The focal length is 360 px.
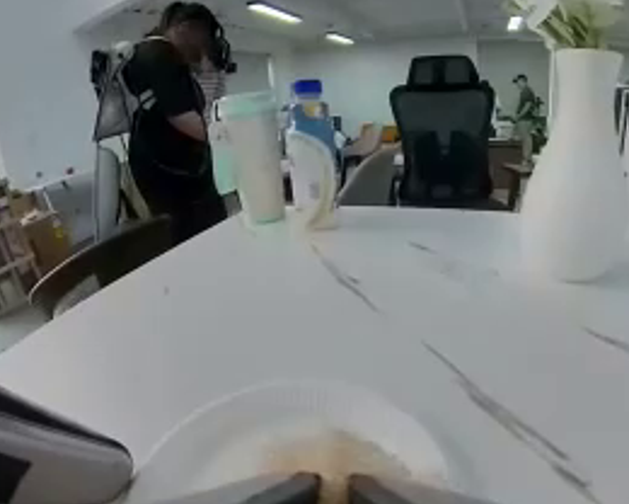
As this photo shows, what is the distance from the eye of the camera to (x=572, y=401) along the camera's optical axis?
0.172m

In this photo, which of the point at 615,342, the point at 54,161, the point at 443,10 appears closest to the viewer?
the point at 615,342

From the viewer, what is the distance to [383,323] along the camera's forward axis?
274 millimetres

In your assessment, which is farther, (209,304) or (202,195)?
(202,195)

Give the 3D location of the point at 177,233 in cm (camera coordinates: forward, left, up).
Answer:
(141.2, 54.2, 7.8)

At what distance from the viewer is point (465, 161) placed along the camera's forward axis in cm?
174.0

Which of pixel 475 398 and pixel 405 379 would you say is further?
pixel 405 379

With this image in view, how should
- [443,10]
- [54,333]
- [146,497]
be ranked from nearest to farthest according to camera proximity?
[146,497], [54,333], [443,10]

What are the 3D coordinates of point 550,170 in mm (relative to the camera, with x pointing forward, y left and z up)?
(294, -213, 78)

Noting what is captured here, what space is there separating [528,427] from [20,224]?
10.570ft

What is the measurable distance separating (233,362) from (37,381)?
0.556ft

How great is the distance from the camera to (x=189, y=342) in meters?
0.277

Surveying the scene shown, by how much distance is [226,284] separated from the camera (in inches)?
14.64

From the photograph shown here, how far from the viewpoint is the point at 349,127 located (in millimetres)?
5212

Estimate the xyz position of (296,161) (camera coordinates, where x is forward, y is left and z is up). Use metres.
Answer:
(0.478, 0.024, 0.120)

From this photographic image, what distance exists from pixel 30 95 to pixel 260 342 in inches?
169.57

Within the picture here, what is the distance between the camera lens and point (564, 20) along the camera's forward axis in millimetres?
219

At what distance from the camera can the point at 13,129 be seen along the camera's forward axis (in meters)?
2.970

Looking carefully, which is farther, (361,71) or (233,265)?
(361,71)

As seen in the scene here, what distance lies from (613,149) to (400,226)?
275 millimetres

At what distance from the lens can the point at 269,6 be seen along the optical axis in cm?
423.0

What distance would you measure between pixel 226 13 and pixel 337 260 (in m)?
5.242
